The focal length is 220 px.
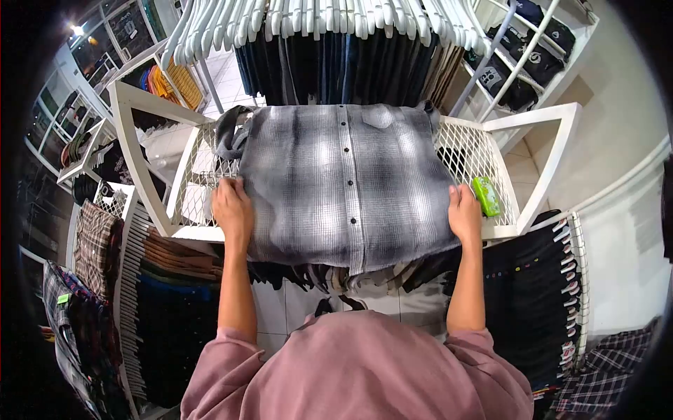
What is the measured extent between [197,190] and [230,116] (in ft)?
1.646

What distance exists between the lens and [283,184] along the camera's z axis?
472 mm

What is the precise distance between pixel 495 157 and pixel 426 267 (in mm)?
442

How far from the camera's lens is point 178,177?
45.8 centimetres

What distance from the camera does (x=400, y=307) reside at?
138.4cm

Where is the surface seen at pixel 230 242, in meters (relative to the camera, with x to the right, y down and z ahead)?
(-0.228, 0.064, 0.366)

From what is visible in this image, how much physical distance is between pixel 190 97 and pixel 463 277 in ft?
8.676

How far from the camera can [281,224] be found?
17.07 inches

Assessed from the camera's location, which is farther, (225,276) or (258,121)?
(258,121)

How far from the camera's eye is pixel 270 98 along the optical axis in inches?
52.94

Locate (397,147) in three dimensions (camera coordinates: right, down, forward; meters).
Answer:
(0.119, -0.152, 0.513)

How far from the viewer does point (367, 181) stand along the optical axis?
486 mm

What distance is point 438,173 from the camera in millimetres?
467

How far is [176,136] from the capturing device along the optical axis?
1.726 m

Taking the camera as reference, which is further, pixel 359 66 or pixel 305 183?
pixel 359 66

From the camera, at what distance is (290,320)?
1.300 meters

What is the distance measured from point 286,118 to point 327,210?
0.296 m

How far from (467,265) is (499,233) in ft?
0.684

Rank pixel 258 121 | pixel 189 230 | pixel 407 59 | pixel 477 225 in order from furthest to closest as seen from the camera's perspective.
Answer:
pixel 407 59, pixel 258 121, pixel 189 230, pixel 477 225

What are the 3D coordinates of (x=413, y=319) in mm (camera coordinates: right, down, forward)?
(438, 758, 1291)

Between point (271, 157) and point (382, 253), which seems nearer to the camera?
point (382, 253)

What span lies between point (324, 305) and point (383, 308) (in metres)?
0.418

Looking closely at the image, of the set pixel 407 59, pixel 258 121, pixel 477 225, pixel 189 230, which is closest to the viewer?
pixel 477 225
